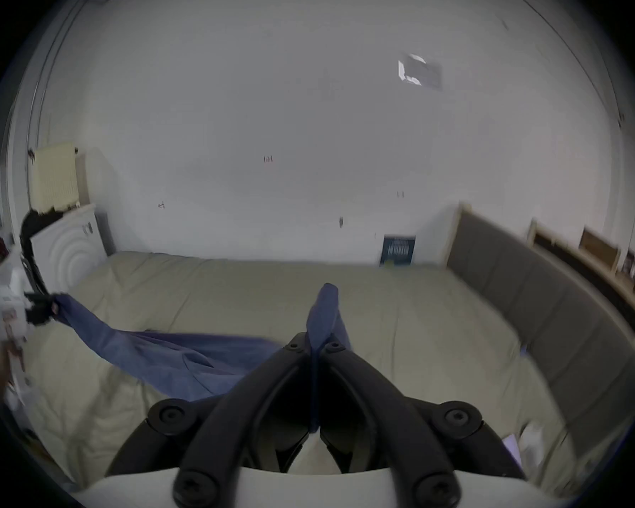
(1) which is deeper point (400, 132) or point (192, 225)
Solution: Point (192, 225)
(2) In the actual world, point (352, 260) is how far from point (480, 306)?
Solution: Roughly 62.2 cm
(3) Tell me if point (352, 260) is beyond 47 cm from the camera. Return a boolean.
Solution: True
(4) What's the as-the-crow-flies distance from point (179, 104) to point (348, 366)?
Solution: Roughly 114.1 cm
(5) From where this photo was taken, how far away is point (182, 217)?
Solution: Roughly 87.9 cm
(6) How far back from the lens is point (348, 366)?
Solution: Roughly 7.4 cm
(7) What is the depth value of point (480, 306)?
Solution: Roughly 57.9 cm
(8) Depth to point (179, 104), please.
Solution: Roughly 62.9 cm
